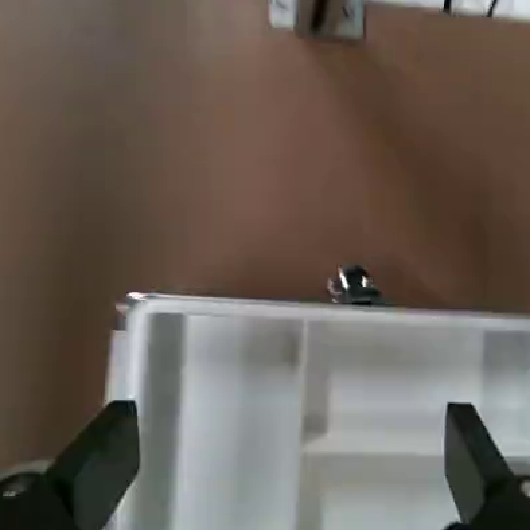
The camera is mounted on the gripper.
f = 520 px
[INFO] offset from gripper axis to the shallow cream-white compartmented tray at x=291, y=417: Left by 1 centimeter and down by 8 centimeters.
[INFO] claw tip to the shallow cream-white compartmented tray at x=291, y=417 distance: 17 centimeters.
